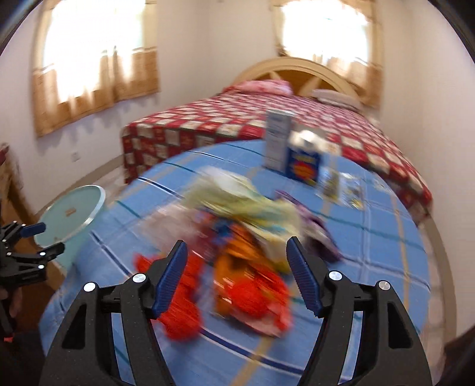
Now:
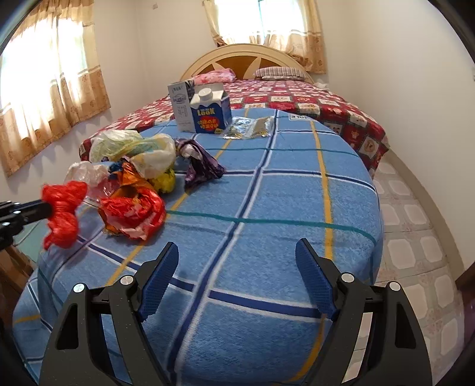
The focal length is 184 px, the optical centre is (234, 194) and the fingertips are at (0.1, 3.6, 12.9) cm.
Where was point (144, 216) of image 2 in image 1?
[277, 311]
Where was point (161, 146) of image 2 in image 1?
[290, 220]
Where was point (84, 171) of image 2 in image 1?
[176, 221]
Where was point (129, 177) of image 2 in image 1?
[246, 250]
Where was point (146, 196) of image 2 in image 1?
[271, 281]
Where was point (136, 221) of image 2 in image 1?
[266, 314]
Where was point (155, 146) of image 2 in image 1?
[284, 218]
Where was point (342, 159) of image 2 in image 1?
[417, 255]
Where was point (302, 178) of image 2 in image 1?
[394, 279]
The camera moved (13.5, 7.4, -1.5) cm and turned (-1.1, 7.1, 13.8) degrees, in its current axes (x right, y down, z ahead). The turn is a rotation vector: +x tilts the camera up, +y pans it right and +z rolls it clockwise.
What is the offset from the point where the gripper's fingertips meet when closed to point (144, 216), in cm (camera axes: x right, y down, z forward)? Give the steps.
Match in image 1: (277, 311)
Lens distortion: too large to triangulate
Estimated depth ≈ 16.5 cm
Right of the camera ≈ -8.9 cm
Down from the camera ≈ 2.1 cm
From the fingertips = (right, down, depth) − fingertips = (-8.9, 2.1, 16.5) − (0.1, 3.6, 12.9) = (-9.0, -1.5, 3.6) cm
If I closed now, would that point be between the fingertips? no
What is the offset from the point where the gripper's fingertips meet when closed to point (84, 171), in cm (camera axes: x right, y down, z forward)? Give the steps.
Match in image 1: (176, 221)
Lens distortion: too large to triangulate
Estimated depth ≈ 19.0 cm
Right of the camera ≈ -20.9 cm
Down from the camera ≈ -3.3 cm
From the fingertips = (right, down, depth) − fingertips = (-20.9, -3.3, 19.0) − (0.1, 3.6, 12.9) = (-21.0, -6.9, 6.1) cm
If I closed now, would that point be between the fingertips? no
